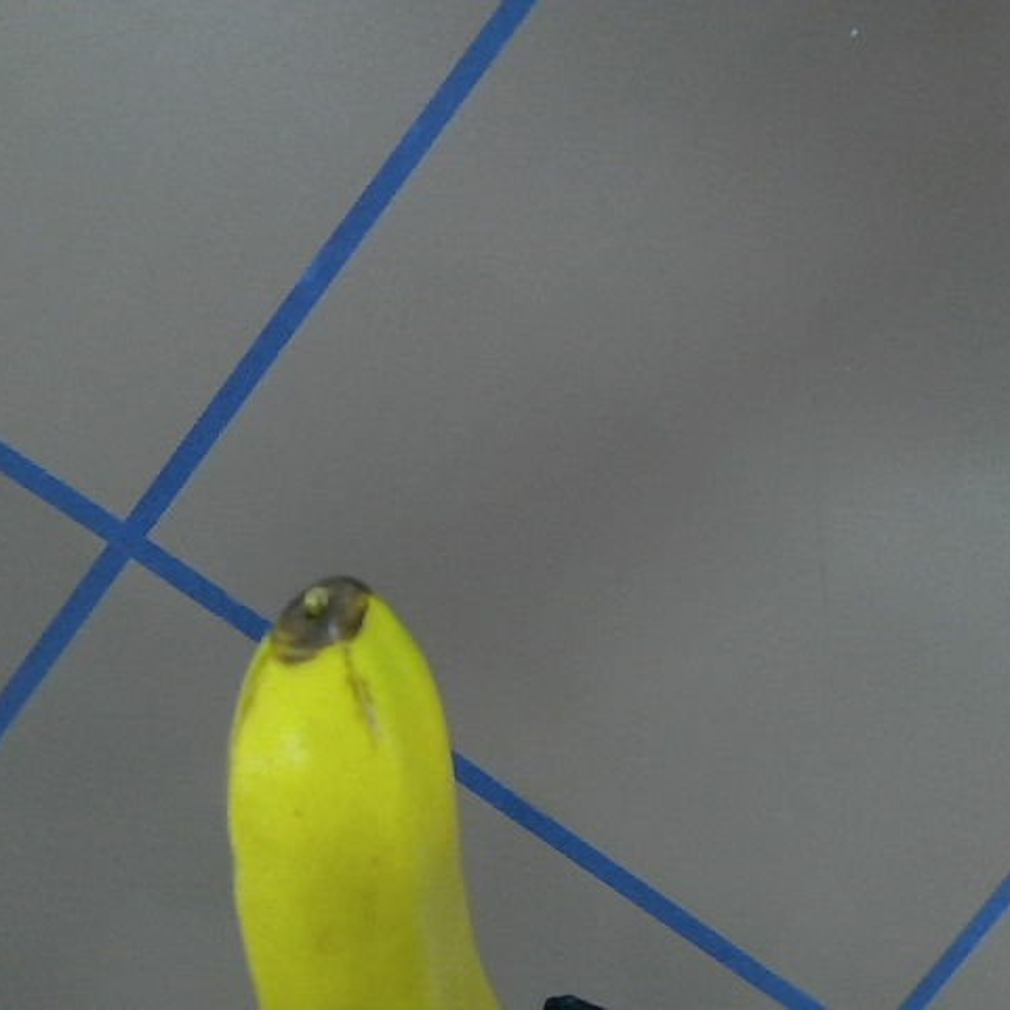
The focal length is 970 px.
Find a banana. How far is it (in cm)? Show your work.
Location: (341, 788)
Edge pixels: (230, 827), (454, 786)
Apparent size = √((454 − 230)² + (827 − 786)²) = 228 px
True size ≈ 3.8 cm
Distance = focal length × true size ÷ apparent size = 970 × 3.8 ÷ 228 = 16.2 cm
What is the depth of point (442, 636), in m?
0.396
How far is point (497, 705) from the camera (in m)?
0.403
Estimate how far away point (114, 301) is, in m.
0.366
